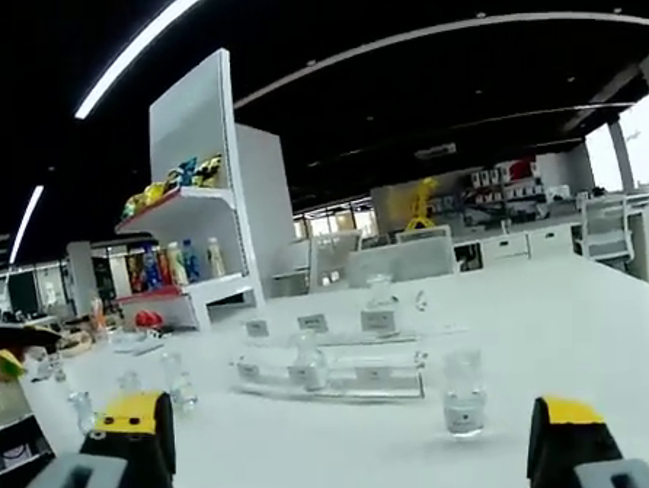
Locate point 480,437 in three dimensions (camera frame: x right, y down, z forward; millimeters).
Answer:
(153, 196, 234)

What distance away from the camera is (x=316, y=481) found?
0.233 m

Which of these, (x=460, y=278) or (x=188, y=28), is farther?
(x=188, y=28)

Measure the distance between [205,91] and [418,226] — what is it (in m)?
2.141

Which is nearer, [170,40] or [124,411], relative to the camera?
[124,411]

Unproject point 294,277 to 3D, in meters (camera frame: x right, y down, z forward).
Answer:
(-0.296, 0.329, 3.018)

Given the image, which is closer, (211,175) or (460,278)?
(460,278)

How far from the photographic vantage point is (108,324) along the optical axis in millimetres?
1323

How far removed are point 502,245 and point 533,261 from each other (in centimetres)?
131.5

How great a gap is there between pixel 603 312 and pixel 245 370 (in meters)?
0.659

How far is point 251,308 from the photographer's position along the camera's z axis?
1.338 meters

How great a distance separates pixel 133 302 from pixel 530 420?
60.72 inches

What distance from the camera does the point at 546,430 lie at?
6.3 cm

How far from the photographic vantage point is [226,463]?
10.82 inches

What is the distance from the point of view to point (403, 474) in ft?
0.718

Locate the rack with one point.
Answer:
(332,375)

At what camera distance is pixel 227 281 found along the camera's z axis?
1.224 metres

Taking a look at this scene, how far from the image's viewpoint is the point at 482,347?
0.440 metres
